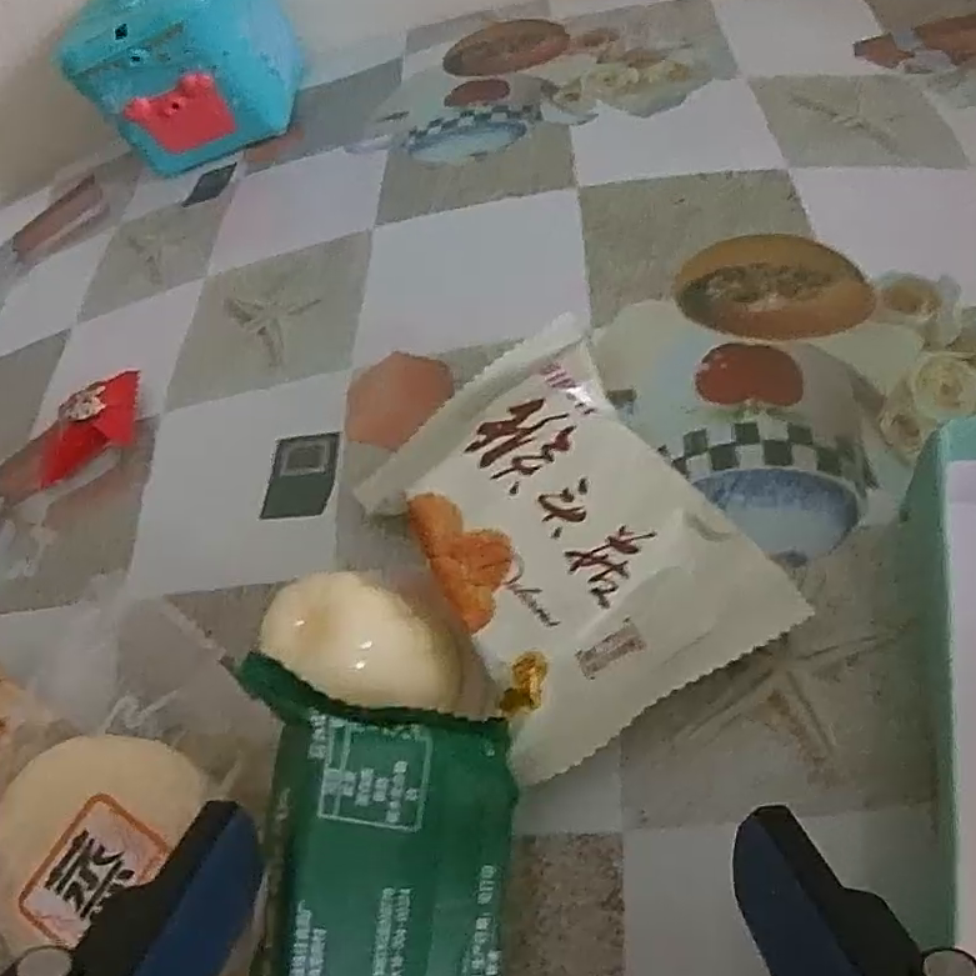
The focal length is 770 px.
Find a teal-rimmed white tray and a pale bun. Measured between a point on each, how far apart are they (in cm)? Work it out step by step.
Teal-rimmed white tray: at (937, 625), depth: about 12.3 cm
Pale bun: at (370, 656), depth: about 13.9 cm
Difference across the image: about 10.4 cm
Depth difference = 13.9 - 12.3 = 1.6 cm
Total distance = sqrt(difference across the image^2 + depth difference^2) = sqrt(10.4^2 + 1.6^2) = 10.5 cm
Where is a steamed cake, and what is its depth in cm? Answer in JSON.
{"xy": [75, 849], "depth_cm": 12.2}
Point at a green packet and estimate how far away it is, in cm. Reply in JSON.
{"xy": [394, 910], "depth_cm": 12.0}
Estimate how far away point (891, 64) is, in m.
0.21
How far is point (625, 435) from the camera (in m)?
0.16
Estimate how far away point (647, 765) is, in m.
0.15
